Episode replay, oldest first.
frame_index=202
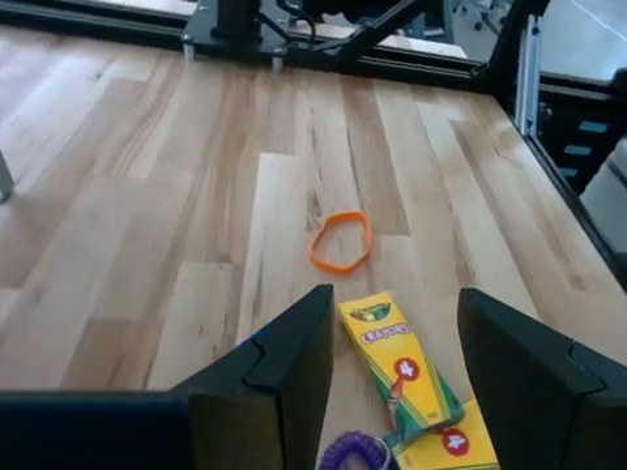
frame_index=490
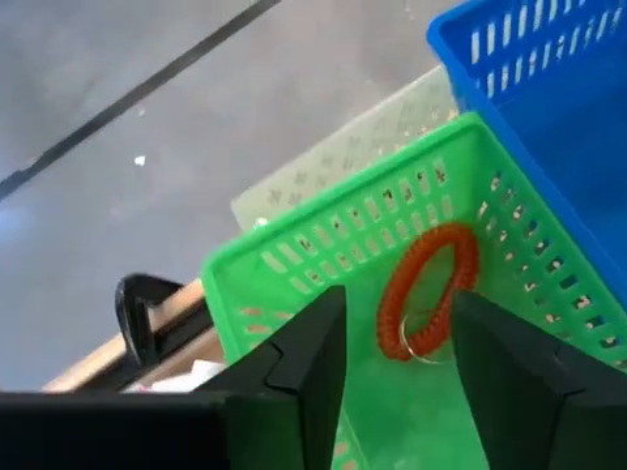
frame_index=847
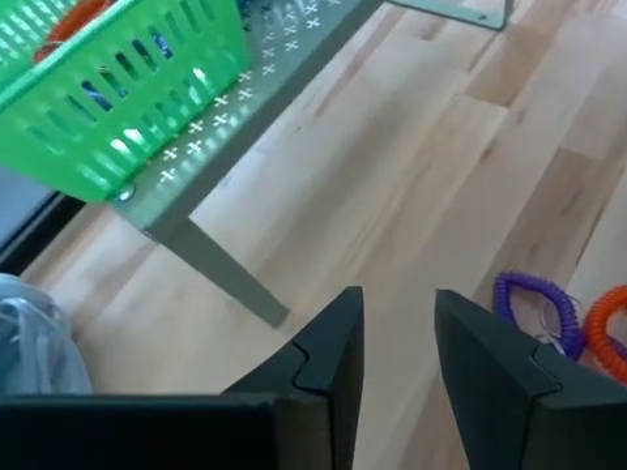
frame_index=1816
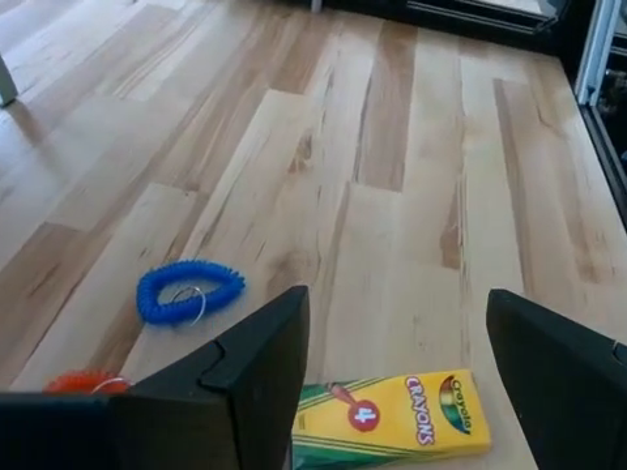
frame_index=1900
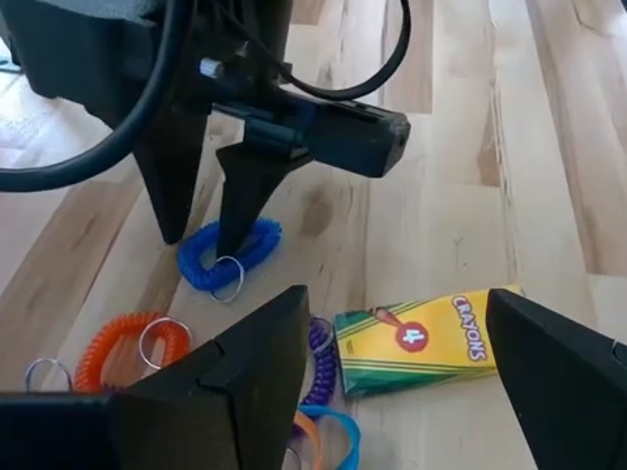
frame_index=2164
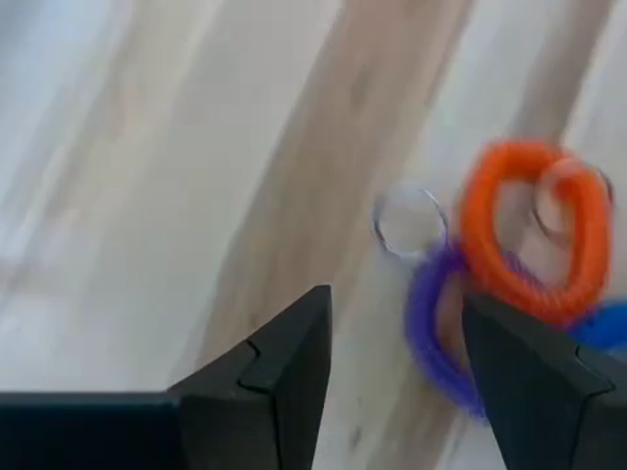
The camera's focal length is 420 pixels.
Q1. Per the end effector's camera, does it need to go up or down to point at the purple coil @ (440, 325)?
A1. down

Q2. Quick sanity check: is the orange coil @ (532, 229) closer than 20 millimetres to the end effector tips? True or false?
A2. false

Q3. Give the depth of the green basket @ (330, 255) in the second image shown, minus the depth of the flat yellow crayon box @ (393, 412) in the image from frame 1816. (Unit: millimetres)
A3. -34 millimetres

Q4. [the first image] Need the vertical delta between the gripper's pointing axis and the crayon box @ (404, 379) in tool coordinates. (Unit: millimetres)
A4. down 103 millimetres

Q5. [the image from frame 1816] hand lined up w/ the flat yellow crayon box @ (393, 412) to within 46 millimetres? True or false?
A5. false

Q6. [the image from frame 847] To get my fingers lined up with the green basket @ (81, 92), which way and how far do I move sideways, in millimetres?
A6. left 100 millimetres

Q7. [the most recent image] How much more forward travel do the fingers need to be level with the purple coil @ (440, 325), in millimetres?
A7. 18 millimetres

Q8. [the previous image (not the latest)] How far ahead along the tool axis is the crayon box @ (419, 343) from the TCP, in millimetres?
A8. 72 millimetres

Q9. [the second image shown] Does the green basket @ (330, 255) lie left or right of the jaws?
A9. left

